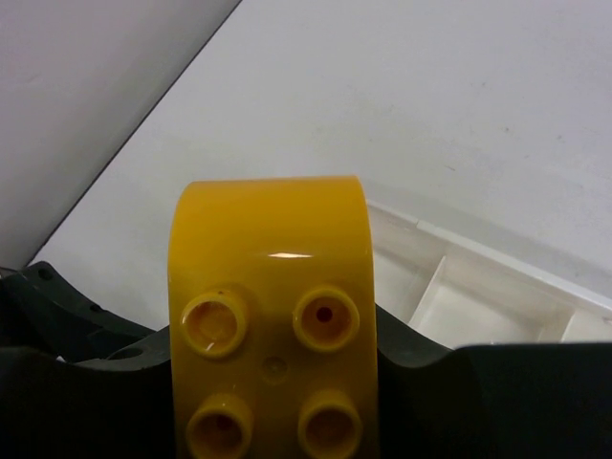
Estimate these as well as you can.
camera-nearest of the surface at [4, 102] and the surface at [539, 338]	the surface at [539, 338]
which farther the surface at [247, 363] or the surface at [153, 269]	the surface at [153, 269]
the surface at [548, 146] distance from lens	345 millimetres
the surface at [490, 264] depth beyond the surface at [440, 365]	208 millimetres
